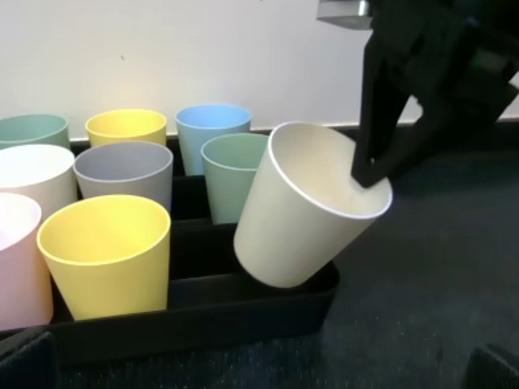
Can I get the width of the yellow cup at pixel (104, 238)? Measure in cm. 6.8
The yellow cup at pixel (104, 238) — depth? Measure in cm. 29.3
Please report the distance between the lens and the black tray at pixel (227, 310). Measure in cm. 26.9
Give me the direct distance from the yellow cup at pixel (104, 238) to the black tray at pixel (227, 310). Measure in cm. 9.9
